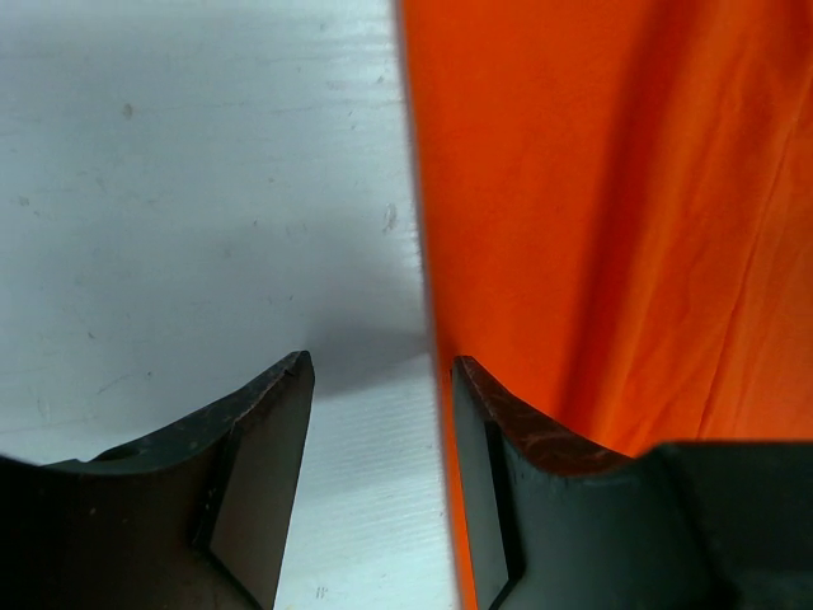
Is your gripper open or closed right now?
My gripper is open, with a clear gap between its two fingers.

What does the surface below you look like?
It is a flat, whitish-grey surface with small scratches and marks.

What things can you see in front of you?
I can see a piece of orange fabric, a pale scuffed surface and my two dark gripper fingers.

In this picture, the spot at 610,216 is left of the gripper or right?
Right

